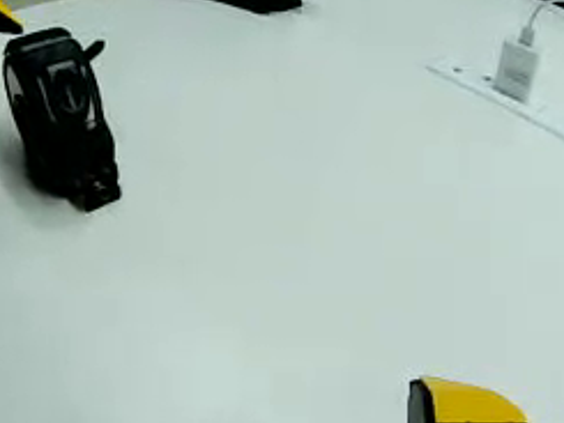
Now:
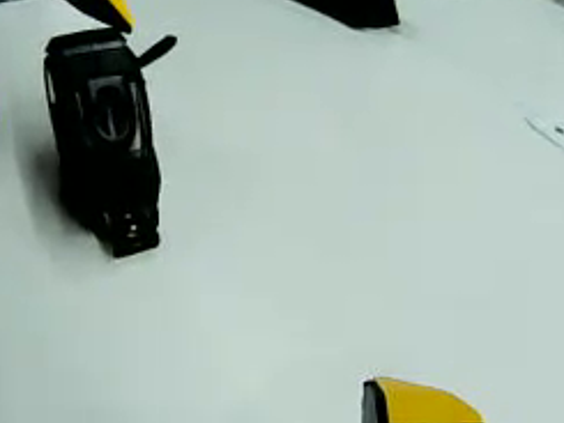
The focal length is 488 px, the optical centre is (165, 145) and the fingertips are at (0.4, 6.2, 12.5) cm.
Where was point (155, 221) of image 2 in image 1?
[115, 176]
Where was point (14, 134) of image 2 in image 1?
out of view
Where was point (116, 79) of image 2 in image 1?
[69, 63]
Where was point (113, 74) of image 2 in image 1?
[66, 60]
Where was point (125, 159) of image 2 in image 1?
[84, 129]
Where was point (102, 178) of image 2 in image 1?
[69, 145]
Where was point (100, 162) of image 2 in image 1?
[65, 135]
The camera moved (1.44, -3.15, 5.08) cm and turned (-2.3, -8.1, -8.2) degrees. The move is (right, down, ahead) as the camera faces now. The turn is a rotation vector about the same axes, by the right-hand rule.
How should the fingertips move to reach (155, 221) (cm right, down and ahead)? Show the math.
Same point in image 1: (115, 176)
Lens distortion: small
Corrected for the turn = (115, 176) rotated by (2.3, 8.1, 8.2) degrees = (181, 154)
Disparity in y = 154 - 221 = -67 px
Pixels from centre = 154 - 145 = 9 px
Depth = (focal length * move down - pixels from centre * move ahead) / disparity = (488 * (-3.15) - 9 * 5.08) / (-67) = (-1537.2 - 45.72) / (-67) = -1582.92 / (-67) = 23.6 cm
Right of the camera = (x - centre x) * depth / focal length = (155 - 165) * 23.6 / 488 = -0.5 cm
Down from the camera = (y - centre y) * depth / focal length = (221 - 145) * 23.6 / 488 = 3.7 cm
From the fingertips = (right, down, depth) - fingertips = (-0.5, 3.7, 23.6) - (0.4, 6.2, 12.5) = (-0.9, -2.5, 11.1) cm
Between the fingers? no
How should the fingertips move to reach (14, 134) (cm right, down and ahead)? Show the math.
Same point in image 1: out of view, so can't triangulate
Estimated depth ~ 32.7 cm
Right of the camera ~ -10.4 cm
Down from the camera ~ -0.7 cm
From the fingertips = (right, down, depth) - fingertips = (-10.4, -0.7, 32.7) - (0.4, 6.2, 12.5) = (-10.8, -6.9, 20.2) cm
Between the fingers? no
